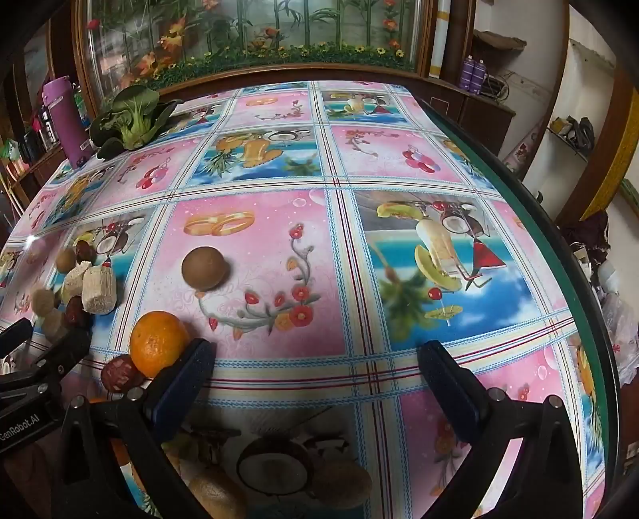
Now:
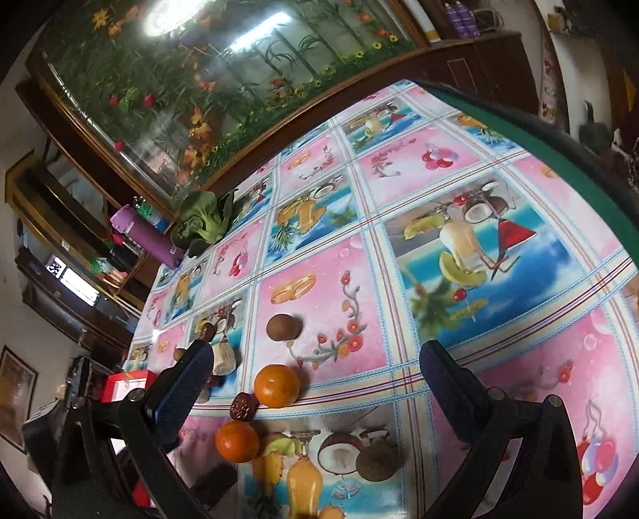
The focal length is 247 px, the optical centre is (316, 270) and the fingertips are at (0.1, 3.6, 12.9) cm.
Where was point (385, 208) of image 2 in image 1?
[356, 178]
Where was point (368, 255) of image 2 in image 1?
[329, 215]
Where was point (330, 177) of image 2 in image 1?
[294, 127]
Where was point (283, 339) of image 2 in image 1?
[199, 285]
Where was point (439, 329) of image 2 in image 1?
[412, 325]
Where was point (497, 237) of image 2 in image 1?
[472, 254]
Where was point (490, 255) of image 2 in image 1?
[465, 267]
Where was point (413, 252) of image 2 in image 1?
[386, 232]
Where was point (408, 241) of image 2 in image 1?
[380, 219]
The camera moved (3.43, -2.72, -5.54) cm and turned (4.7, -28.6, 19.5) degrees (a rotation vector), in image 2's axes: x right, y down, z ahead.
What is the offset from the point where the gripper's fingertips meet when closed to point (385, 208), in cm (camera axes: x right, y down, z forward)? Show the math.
Match in image 1: (356, 178)
Lens distortion: small
Corrected for the turn = (356, 178) rotated by (-4.7, 28.6, -19.5) degrees = (460, 152)
Disparity in x = 460 − 385 = 75 px
Pixels from centre = 460 − 316 = 144 px
Depth = (focal length × move right − pixels from centre × move ahead) / disparity = (247 × 3.43 − 144 × (-5.54)) / 75 = (847.21 − (-797.76)) / 75 = 1644.97 / 75 = 21.9 cm
Right of the camera ≈ 6.4 cm
Down from the camera ≈ -5.8 cm
Offset = (right, down, depth) − fingertips = (6.4, -5.8, 21.9) − (0.1, 3.6, 12.9) = (6.3, -9.4, 9.0) cm
Between the fingers? no
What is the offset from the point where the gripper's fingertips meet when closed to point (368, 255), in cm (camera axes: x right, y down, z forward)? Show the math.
Match in image 1: (329, 215)
Lens distortion: small
Corrected for the turn = (329, 215) rotated by (-4.7, 28.6, -19.5) degrees = (444, 205)
Disparity in x = 444 − 368 = 76 px
Pixels from centre = 444 − 316 = 128 px
Depth = (focal length × move right − pixels from centre × move ahead) / disparity = (247 × 3.43 − 128 × (-5.54)) / 76 = (847.21 − (-709.12)) / 76 = 1556.33 / 76 = 20.5 cm
Right of the camera = (x − centre x) × depth / focal length = (368 − 316) × 20.5 / 247 = 4.3 cm
Down from the camera = (y − centre y) × depth / focal length = (255 − 270) × 20.5 / 247 = -1.2 cm
Offset = (right, down, depth) − fingertips = (4.3, -1.2, 20.5) − (0.1, 3.6, 12.9) = (4.2, -4.8, 7.6) cm
Between the fingers? no
